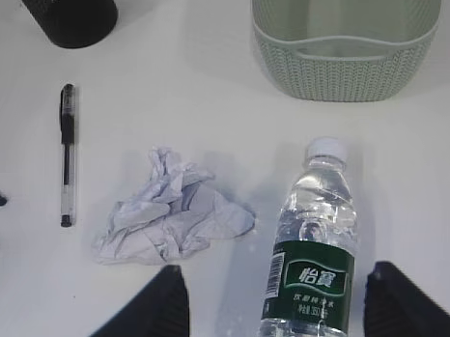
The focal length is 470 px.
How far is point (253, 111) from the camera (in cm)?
44.7
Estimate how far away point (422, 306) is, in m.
0.09
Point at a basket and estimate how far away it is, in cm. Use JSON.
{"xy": [351, 21], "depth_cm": 48.0}
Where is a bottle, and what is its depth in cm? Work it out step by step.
Pixel: (305, 319)
Edge pixels: (274, 250), (354, 264)
Apparent size = √((354 - 274)² + (264 - 250)²) = 81 px
Real size ≈ 5.7 cm
Distance = focal length · real size / apparent size = 470 · 5.7 / 81 = 33.1 cm
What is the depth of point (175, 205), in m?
0.37
